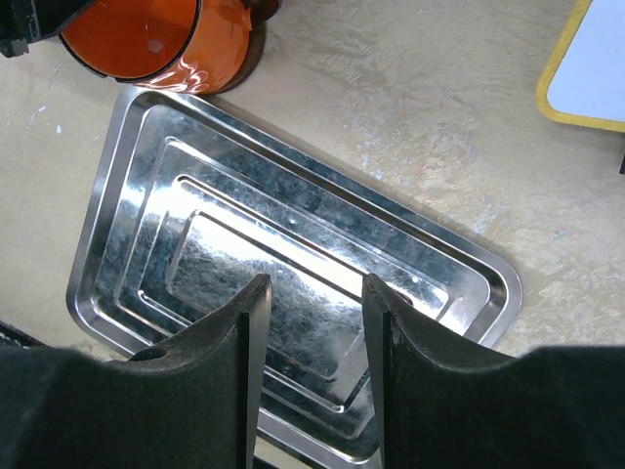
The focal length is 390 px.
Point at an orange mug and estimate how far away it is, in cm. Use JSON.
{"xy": [196, 53], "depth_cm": 21.2}
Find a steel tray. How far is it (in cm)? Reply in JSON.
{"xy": [202, 204], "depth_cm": 32.2}
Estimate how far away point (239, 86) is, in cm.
28.9
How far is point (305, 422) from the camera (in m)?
0.36
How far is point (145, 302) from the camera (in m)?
0.36
